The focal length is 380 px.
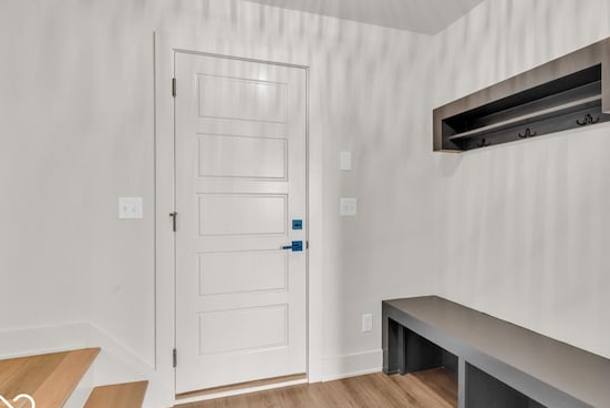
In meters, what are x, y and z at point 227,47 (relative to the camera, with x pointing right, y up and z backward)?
(-0.49, 0.99, -2.40)

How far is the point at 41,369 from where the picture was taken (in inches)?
73.9

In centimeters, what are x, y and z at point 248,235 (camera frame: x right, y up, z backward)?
(-37, -21, -249)

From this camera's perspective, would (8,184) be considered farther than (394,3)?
No

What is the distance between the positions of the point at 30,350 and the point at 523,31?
10.8ft

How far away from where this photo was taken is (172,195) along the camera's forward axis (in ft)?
7.53

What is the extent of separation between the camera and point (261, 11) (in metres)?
2.50

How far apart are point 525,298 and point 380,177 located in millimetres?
1207

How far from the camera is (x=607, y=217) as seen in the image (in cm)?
172

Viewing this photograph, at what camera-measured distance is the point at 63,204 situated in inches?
83.5

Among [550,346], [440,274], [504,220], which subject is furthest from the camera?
[440,274]

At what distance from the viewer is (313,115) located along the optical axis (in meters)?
2.61

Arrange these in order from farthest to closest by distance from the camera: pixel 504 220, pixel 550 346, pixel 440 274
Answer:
pixel 440 274 > pixel 504 220 > pixel 550 346

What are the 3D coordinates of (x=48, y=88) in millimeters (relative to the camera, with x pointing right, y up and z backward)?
(-1409, 634, -2103)

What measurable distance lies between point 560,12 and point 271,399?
2728mm

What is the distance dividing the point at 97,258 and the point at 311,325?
1397 millimetres

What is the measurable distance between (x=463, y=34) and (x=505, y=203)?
1.24 metres

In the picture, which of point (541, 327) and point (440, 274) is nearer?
point (541, 327)

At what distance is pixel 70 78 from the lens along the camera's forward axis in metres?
2.14

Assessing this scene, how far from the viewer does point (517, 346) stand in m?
1.89

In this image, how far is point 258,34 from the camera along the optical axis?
2489 mm

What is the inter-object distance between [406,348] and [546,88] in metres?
1.88

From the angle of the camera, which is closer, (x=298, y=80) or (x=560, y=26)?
(x=560, y=26)
